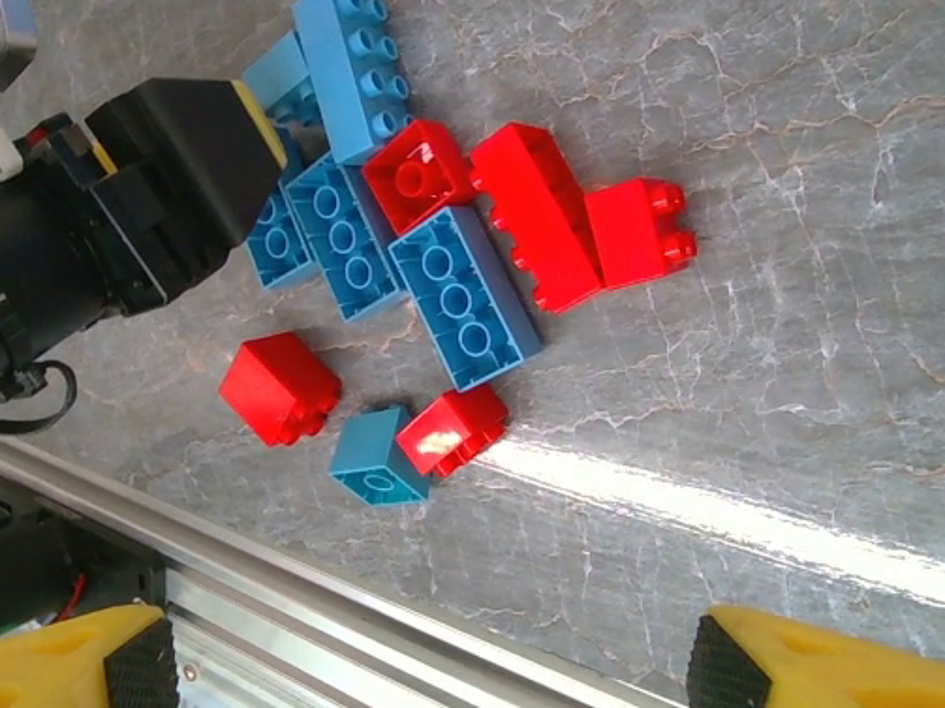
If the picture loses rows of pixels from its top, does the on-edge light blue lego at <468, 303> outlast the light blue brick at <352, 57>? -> yes
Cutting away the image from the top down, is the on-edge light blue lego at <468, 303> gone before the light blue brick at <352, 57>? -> no
